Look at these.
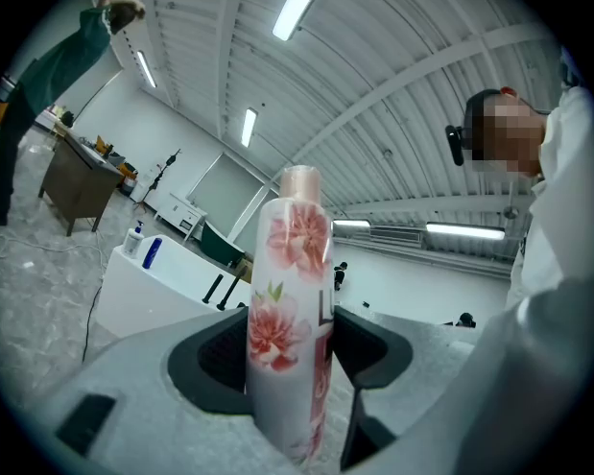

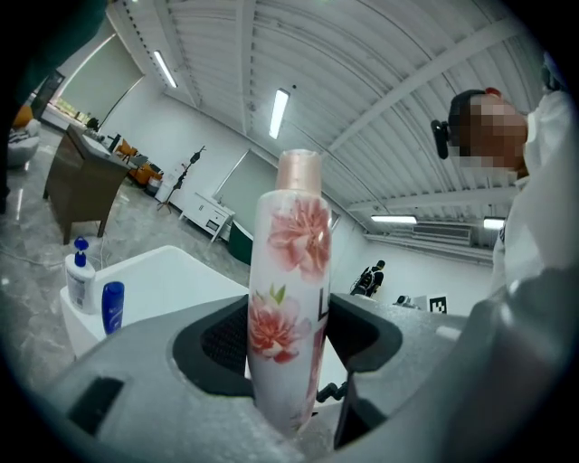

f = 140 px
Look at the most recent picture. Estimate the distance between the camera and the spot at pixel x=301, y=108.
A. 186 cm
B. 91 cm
A.
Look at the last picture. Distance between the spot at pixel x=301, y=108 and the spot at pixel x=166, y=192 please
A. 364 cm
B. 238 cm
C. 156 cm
A.
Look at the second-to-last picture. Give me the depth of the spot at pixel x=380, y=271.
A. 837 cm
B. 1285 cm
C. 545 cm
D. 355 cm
D.
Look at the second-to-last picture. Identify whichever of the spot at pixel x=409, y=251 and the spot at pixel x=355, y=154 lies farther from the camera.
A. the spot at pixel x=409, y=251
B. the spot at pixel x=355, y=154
A.
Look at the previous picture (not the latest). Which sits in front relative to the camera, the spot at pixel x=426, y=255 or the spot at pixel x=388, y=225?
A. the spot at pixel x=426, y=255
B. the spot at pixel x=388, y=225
A.
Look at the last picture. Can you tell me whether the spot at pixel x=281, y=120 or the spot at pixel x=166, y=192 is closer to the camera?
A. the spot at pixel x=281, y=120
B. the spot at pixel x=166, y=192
A.
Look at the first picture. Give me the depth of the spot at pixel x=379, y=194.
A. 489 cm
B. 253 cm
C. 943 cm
B.
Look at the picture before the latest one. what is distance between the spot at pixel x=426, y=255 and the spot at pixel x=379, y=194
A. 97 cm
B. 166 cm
B.
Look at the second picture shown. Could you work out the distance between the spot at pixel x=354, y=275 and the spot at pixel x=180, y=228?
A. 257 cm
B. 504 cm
B.
